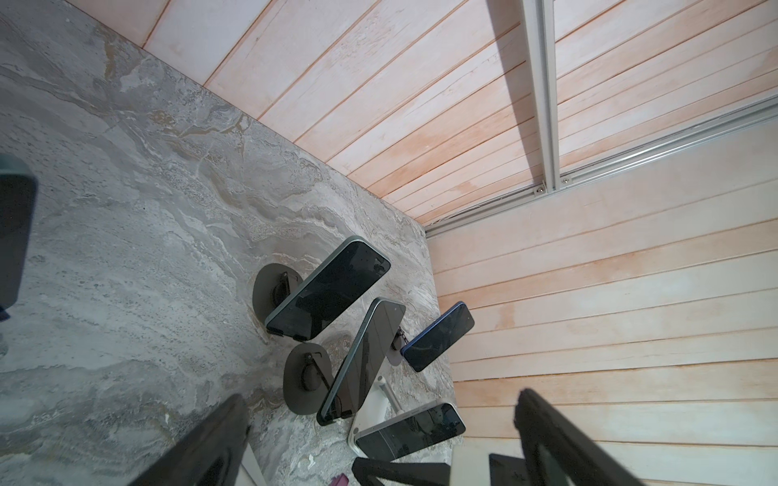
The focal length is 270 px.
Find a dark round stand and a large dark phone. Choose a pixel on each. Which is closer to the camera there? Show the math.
Dark round stand: at (276, 282), depth: about 36.2 cm
Large dark phone: at (455, 322), depth: about 51.4 cm
Compare the depths: 36.2 < 51.4
Closer: dark round stand
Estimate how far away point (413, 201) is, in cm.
76.0
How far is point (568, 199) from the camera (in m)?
0.74
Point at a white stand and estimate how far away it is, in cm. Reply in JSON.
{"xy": [371, 414], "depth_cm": 45.0}
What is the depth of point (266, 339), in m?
0.33
